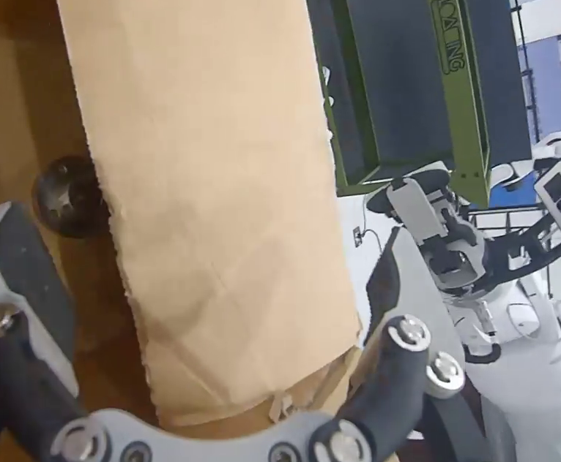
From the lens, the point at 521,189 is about 169.1 in away.
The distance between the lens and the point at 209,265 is 6.6 in.
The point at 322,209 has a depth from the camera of 8.2 in.
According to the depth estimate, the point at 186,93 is 6.1 in from the camera.
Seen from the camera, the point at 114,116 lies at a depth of 5.4 in.
